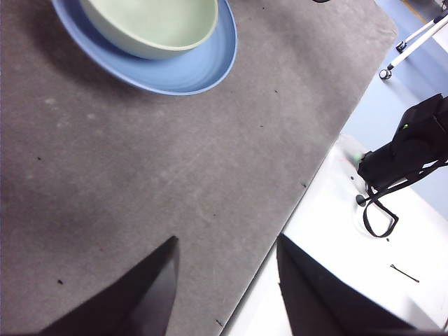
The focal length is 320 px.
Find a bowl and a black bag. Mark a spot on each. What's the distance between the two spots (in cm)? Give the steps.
Bowl: pixel (150, 24), depth ≈ 40.4 cm
Black bag: pixel (409, 147), depth ≈ 42.3 cm
Difference in the image plane ≈ 37.2 cm
Depth difference = 42.3 − 40.4 = 1.9 cm
Total distance = √(difference in the image plane² + depth difference²) = √(37.2² + 1.9²) = 37.2 cm
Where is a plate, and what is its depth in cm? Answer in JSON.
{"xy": [190, 66], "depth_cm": 39.6}
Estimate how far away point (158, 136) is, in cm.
38.8
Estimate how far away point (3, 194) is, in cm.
29.2
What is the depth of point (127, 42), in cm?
32.1
